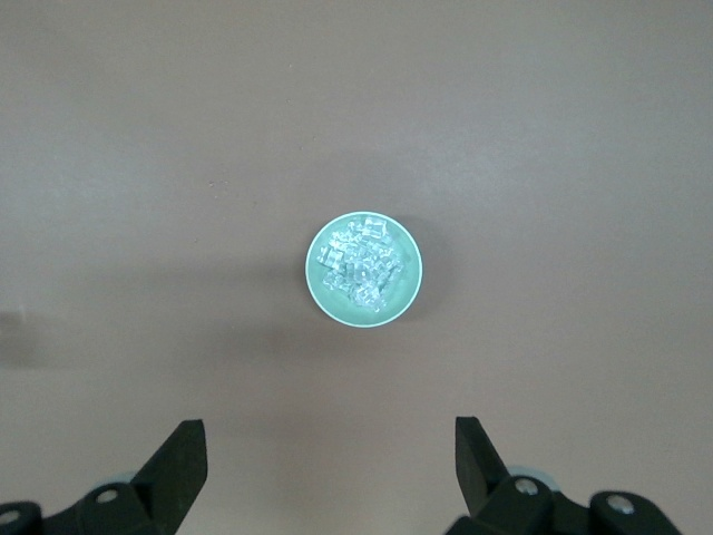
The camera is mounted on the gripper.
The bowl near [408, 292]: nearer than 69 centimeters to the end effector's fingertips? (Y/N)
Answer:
Y
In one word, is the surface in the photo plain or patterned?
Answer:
Plain
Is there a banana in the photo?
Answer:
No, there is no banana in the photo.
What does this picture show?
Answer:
A small mint-green bowl of clear, shiny cube-like pieces sits on a plain greyish-beige surface, with two black gripper fingers at the bottom edge.
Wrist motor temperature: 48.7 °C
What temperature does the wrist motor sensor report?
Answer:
The wrist motor sensor reports 48.7 °C.
